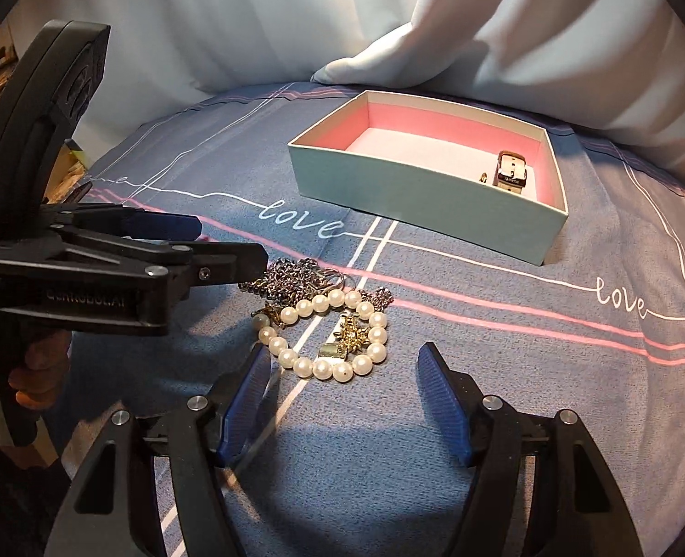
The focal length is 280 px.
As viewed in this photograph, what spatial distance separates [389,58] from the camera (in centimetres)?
27.3

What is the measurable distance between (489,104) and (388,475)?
46.4 centimetres

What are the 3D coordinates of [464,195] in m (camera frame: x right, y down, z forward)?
(0.075, -0.051, 0.158)

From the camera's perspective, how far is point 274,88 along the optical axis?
1.558 feet

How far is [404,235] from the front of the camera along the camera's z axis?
19.1 centimetres

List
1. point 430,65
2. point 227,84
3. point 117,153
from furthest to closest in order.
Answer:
1. point 227,84
2. point 117,153
3. point 430,65

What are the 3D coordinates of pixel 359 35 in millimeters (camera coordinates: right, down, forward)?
(29, -413, 349)

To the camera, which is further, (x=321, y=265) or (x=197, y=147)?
(x=197, y=147)

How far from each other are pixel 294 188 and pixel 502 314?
0.190 m

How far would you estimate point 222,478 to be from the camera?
0.313 feet

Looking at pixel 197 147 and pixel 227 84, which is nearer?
pixel 197 147

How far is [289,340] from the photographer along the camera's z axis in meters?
0.146

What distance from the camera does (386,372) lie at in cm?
13.1

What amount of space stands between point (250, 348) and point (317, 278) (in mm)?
59

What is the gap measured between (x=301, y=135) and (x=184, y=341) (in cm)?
17.1

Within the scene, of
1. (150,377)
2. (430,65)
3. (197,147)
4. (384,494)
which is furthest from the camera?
(197,147)

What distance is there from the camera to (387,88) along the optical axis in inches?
15.10

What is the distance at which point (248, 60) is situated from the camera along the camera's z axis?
439 millimetres

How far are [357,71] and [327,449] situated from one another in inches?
17.29

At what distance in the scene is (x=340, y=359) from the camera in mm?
135

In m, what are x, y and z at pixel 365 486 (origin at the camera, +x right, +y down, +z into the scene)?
(0.009, 0.086, 0.094)

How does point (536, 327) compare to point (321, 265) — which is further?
point (321, 265)

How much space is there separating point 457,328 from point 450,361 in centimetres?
2.0
